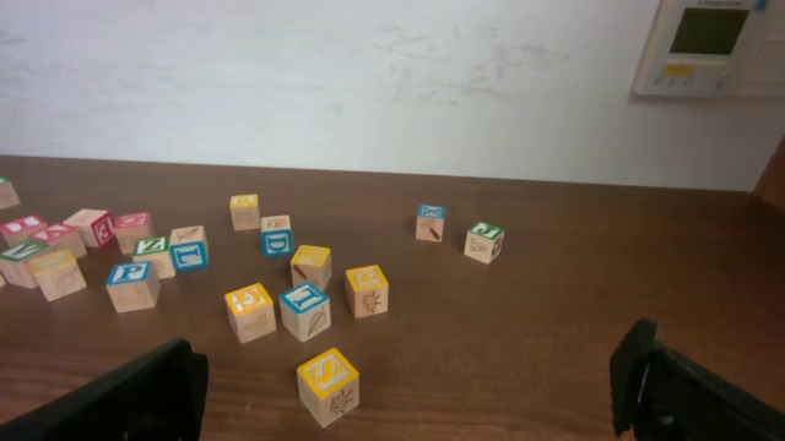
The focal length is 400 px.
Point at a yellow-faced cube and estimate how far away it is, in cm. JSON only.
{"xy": [328, 377], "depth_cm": 25.5}
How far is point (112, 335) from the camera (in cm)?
32.3
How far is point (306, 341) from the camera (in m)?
0.324
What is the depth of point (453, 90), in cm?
57.1
